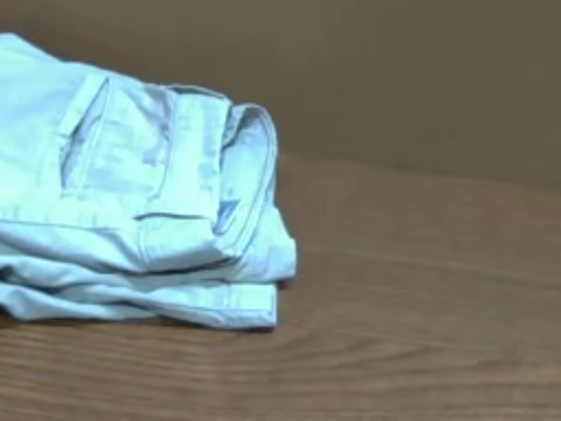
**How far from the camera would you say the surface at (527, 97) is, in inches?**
22

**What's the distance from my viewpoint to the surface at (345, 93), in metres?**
0.59

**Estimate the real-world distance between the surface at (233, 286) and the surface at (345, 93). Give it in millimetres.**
244

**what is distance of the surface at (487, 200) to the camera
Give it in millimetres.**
571

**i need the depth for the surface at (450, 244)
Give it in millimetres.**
502

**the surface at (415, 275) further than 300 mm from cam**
yes

